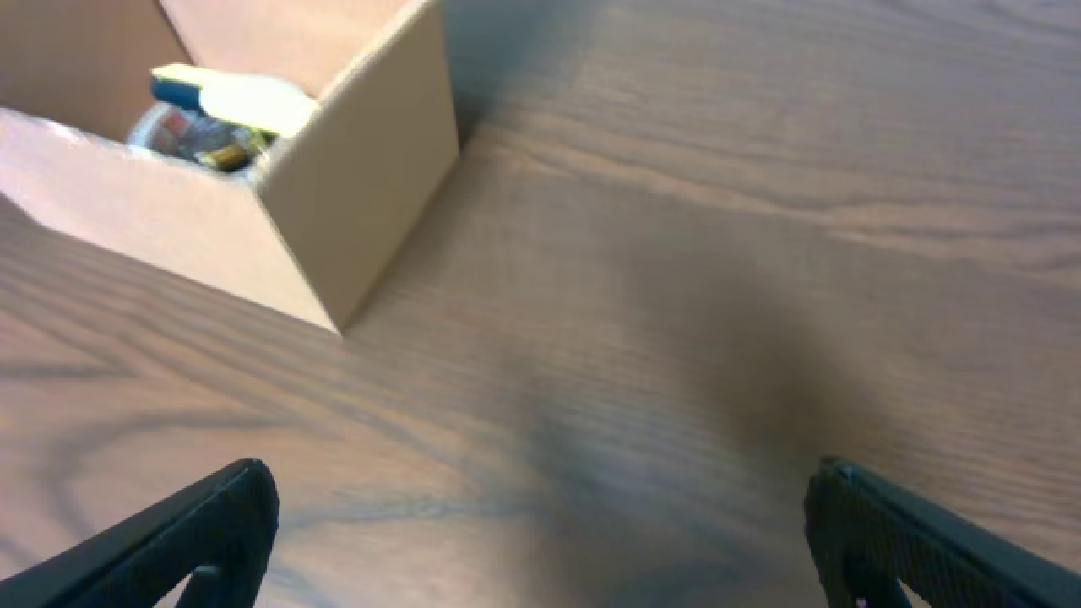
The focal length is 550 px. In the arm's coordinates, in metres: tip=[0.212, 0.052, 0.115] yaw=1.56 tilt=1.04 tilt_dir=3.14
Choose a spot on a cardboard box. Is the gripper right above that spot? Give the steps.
Cardboard box: pixel (287, 235)
Where the gripper would land: (540, 600)
Offset right in the picture ≈ -0.095 m
Offset up in the picture ≈ 0.113 m
Picture right, in the arm's axes = (cos(yaw), sin(yaw)) = (cos(1.56), sin(1.56)) = (0.011, 1.000)
Picture up, in the arm's axes = (-sin(yaw), cos(yaw)) = (-1.000, 0.011)
Move = offset right × picture right + offset up × picture up = -0.095 × (0.011, 1.000) + 0.113 × (-1.000, 0.011) = (-0.114, -0.094) m
Target = tip + move = (0.212, 0.052) + (-0.114, -0.094) = (0.098, -0.042) m
Length of the move = √((-0.114)² + (-0.094)²) = 0.148 m
Lined up (within 0.02 m)? 0.148 ≥ 0.02, so no
